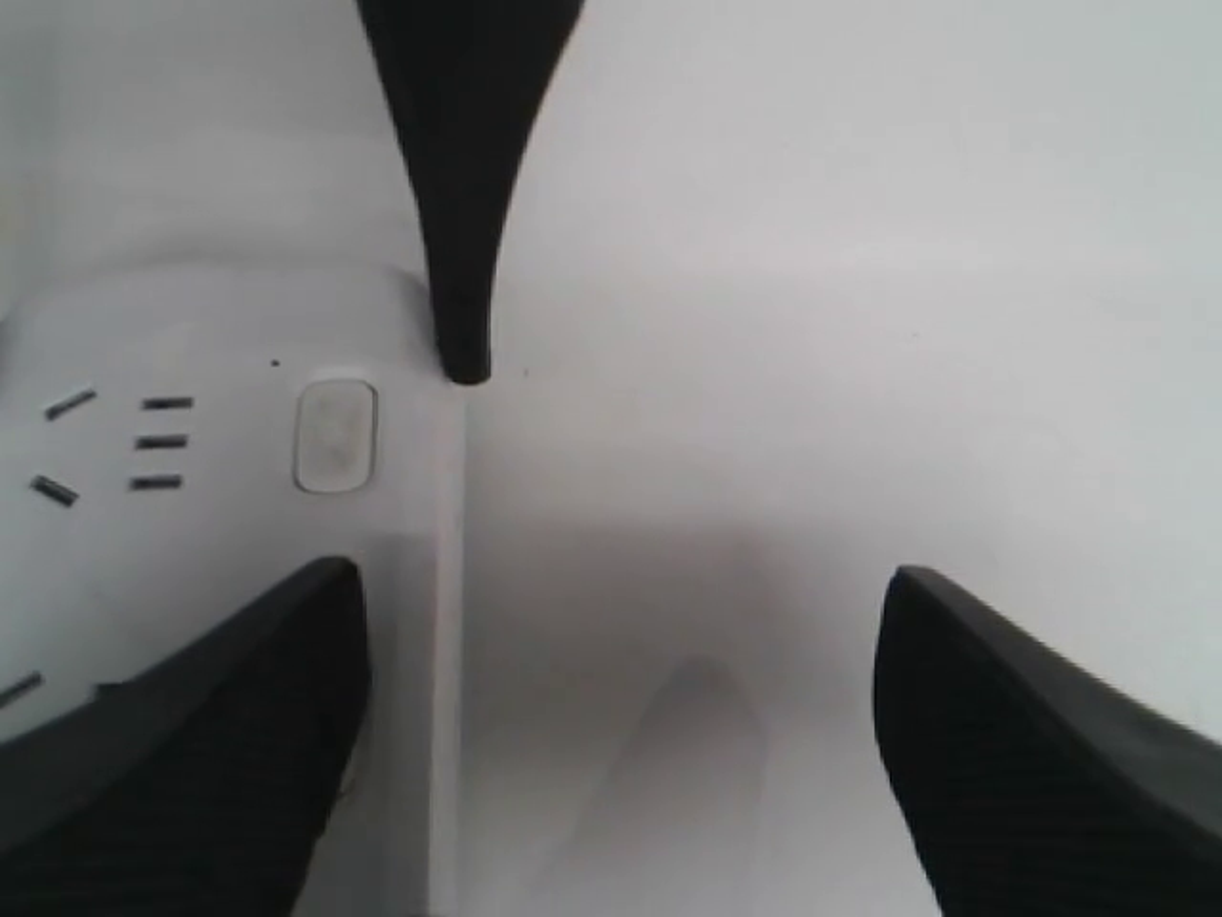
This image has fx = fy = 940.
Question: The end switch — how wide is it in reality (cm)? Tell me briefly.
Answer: 1.1 centimeters or so.

